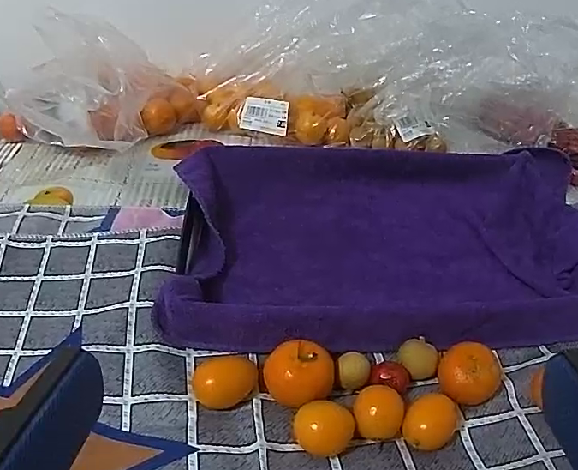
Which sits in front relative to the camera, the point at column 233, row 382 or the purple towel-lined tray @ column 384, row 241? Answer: the point at column 233, row 382
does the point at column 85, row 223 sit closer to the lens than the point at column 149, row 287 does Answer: no
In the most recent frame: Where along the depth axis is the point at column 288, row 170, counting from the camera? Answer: 0.494 metres
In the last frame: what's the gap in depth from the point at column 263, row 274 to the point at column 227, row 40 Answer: 0.171 metres
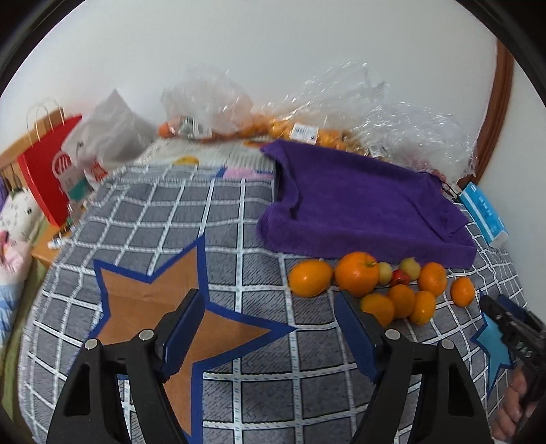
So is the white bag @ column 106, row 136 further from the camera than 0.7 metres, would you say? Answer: no
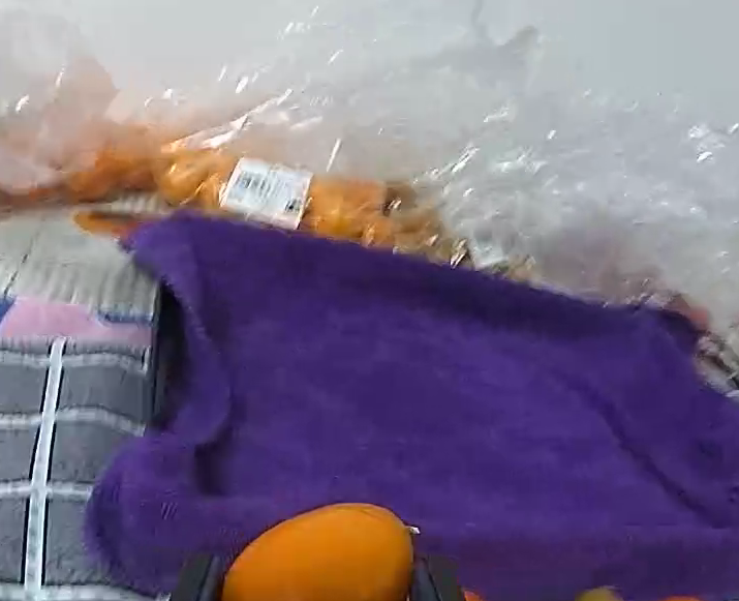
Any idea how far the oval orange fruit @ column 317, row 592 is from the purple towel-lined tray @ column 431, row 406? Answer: 0.207 metres
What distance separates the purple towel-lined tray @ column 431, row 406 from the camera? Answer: 0.300 metres
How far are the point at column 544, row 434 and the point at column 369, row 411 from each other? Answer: 0.097 metres
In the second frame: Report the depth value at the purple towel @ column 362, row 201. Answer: 0.289 metres
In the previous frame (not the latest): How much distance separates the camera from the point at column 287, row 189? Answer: 0.261 metres
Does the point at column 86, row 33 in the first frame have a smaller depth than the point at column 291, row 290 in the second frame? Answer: no
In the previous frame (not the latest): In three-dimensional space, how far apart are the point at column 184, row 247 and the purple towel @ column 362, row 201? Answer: 0.250 metres
